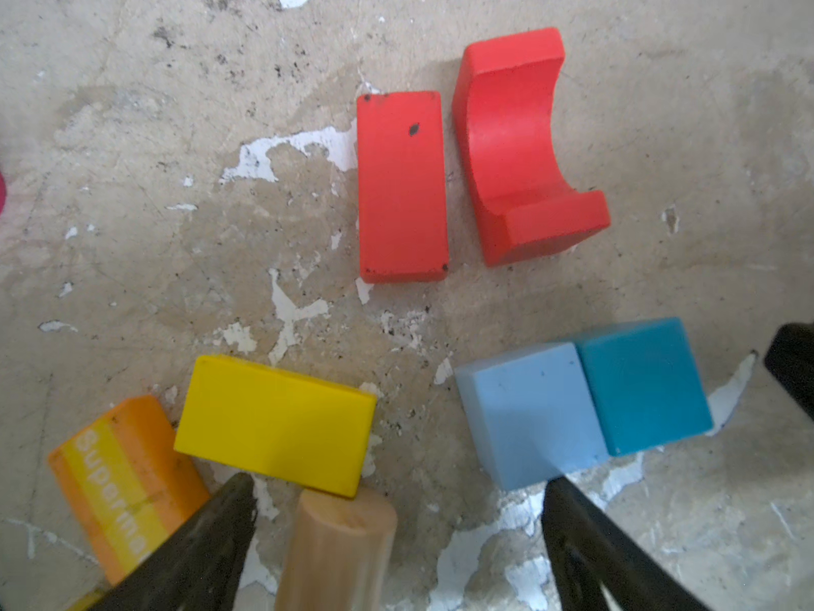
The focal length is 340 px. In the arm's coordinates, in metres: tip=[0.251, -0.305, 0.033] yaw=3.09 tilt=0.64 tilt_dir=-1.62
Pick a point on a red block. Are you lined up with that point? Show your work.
Red block: pixel (399, 119)
Going straight down, the gripper lands at: (395, 473)
Offset right in the image ≈ 0.001 m
Offset up in the image ≈ 0.111 m
Image right, in the arm's axes = (cos(yaw), sin(yaw)) = (cos(3.09), sin(3.09)) = (-0.999, 0.052)
Image up, in the arm's axes = (-sin(yaw), cos(yaw)) = (-0.052, -0.999)
Move = offset right × image right + offset up × image up = 0.001 × (-0.999, 0.052) + 0.111 × (-0.052, -0.999) = (-0.007, -0.111) m
Target = tip + move = (0.251, -0.305) + (-0.007, -0.111) = (0.244, -0.416) m
Length of the move = √((-0.007)² + (-0.111)²) = 0.111 m
Lined up (within 0.02 m)? 0.111 ≥ 0.02, so no
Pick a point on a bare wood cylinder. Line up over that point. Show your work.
Bare wood cylinder: pixel (338, 554)
Going straight down, the gripper lands at: (395, 473)
Offset right in the image ≈ -0.015 m
Offset up in the image ≈ -0.011 m
Image right, in the arm's axes = (cos(yaw), sin(yaw)) = (cos(3.09), sin(3.09)) = (-0.999, 0.052)
Image up, in the arm's axes = (-sin(yaw), cos(yaw)) = (-0.052, -0.999)
Move = offset right × image right + offset up × image up = -0.015 × (-0.999, 0.052) + (-0.011) × (-0.052, -0.999) = (0.016, 0.010) m
Target = tip + move = (0.251, -0.305) + (0.016, 0.010) = (0.267, -0.295) m
Length of the move = √(0.016² + 0.010²) = 0.019 m
Lined up to begin with (within 0.02 m)? 0.019 < 0.02, so yes
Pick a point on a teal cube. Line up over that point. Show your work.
Teal cube: pixel (636, 357)
Going straight down, the gripper lands at: (395, 473)
Offset right in the image ≈ 0.065 m
Offset up in the image ≈ 0.035 m
Image right, in the arm's axes = (cos(yaw), sin(yaw)) = (cos(3.09), sin(3.09)) = (-0.999, 0.052)
Image up, in the arm's axes = (-sin(yaw), cos(yaw)) = (-0.052, -0.999)
Move = offset right × image right + offset up × image up = 0.065 × (-0.999, 0.052) + 0.035 × (-0.052, -0.999) = (-0.067, -0.032) m
Target = tip + move = (0.251, -0.305) + (-0.067, -0.032) = (0.184, -0.337) m
Length of the move = √((-0.067)² + (-0.032)²) = 0.074 m
Lined up to begin with (within 0.02 m)? 0.074 ≥ 0.02, so no
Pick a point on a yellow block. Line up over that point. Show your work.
Yellow block: pixel (277, 423)
Going straight down, the gripper lands at: (395, 473)
Offset right in the image ≈ -0.037 m
Offset up in the image ≈ 0.018 m
Image right, in the arm's axes = (cos(yaw), sin(yaw)) = (cos(3.09), sin(3.09)) = (-0.999, 0.052)
Image up, in the arm's axes = (-sin(yaw), cos(yaw)) = (-0.052, -0.999)
Move = offset right × image right + offset up × image up = -0.037 × (-0.999, 0.052) + 0.018 × (-0.052, -0.999) = (0.036, -0.020) m
Target = tip + move = (0.251, -0.305) + (0.036, -0.020) = (0.287, -0.325) m
Length of the move = √(0.036² + (-0.020)²) = 0.041 m
Lined up to begin with (within 0.02 m)? 0.041 ≥ 0.02, so no
